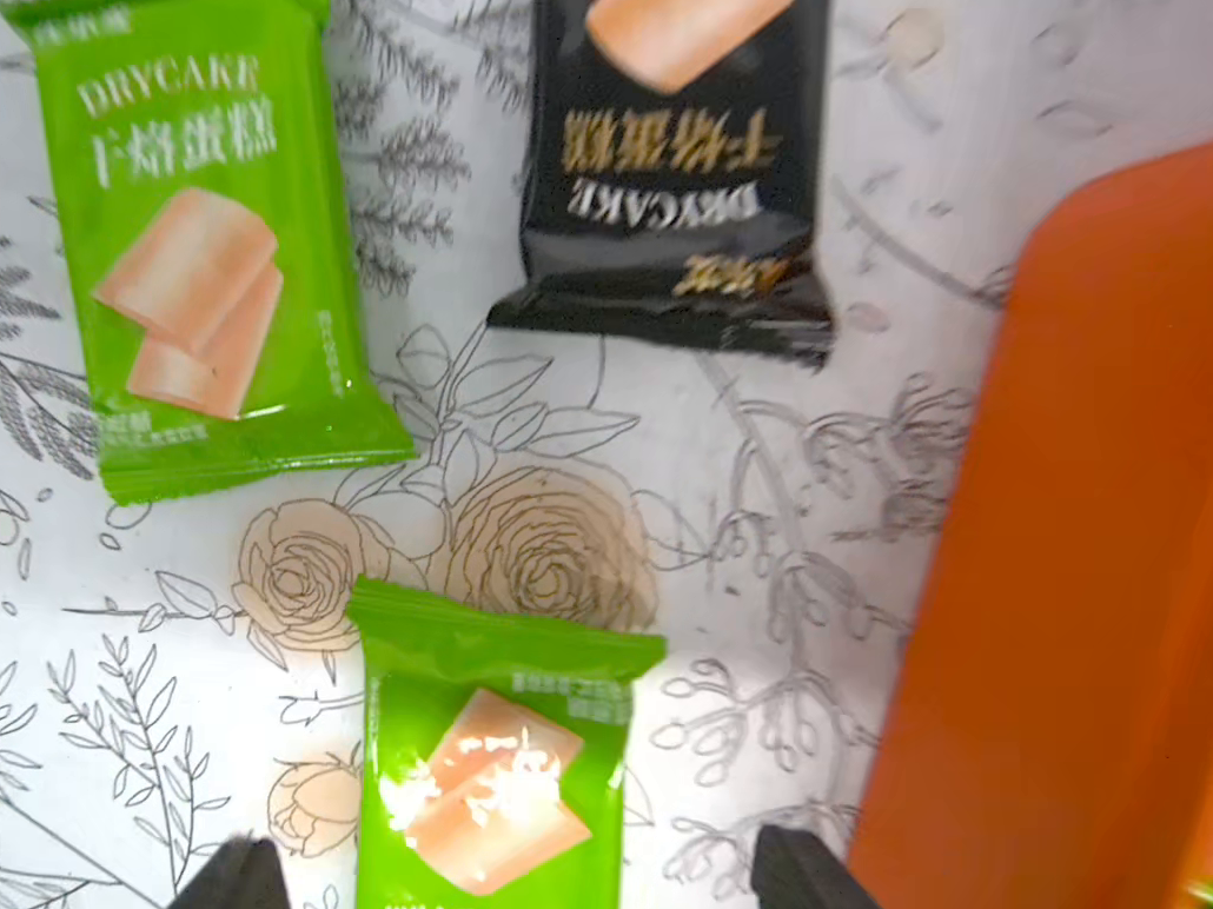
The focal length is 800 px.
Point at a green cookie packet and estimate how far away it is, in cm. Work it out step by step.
Location: (495, 695)
Opposite edges: (361, 842), (622, 861)
Size in the image = √((622 − 361)² + (861 − 842)²) = 262 px
Real size ≈ 4.3 cm
Depth = focal length × real size / size in the image = 800 × 4.3 / 262 = 13.1 cm
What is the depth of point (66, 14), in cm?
12.0
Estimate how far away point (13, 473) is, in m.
0.14
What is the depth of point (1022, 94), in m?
0.13
